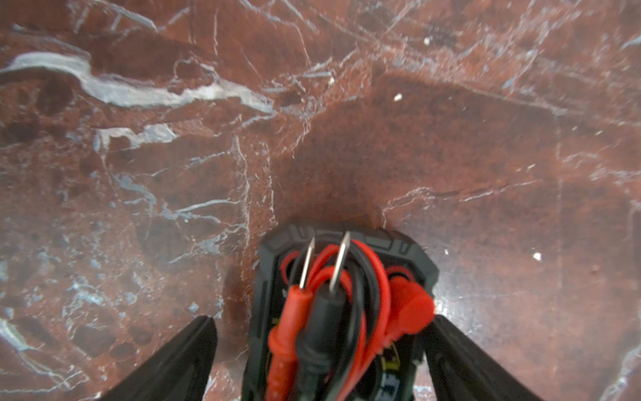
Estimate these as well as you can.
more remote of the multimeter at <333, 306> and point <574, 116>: Point <574, 116>.
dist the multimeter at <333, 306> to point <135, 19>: 13.4 centimetres.
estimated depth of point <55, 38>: 9.6 centimetres.
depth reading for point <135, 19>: 9.6 centimetres.
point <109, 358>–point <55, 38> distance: 13.9 centimetres.
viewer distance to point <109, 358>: 10.9 centimetres.
